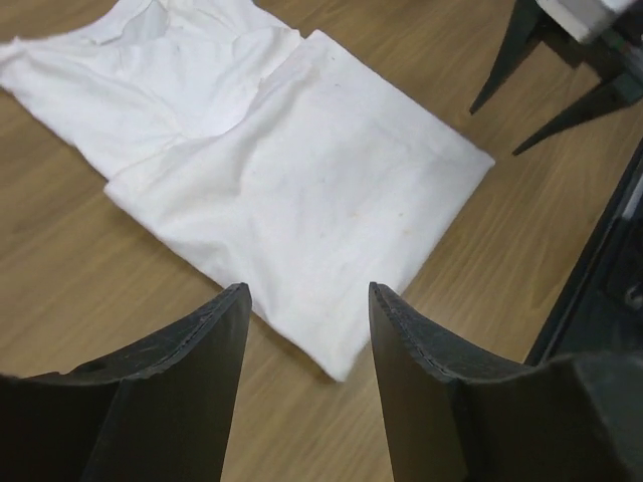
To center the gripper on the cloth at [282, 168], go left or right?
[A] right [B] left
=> B
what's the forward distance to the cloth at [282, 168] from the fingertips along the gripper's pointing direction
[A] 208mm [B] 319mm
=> A
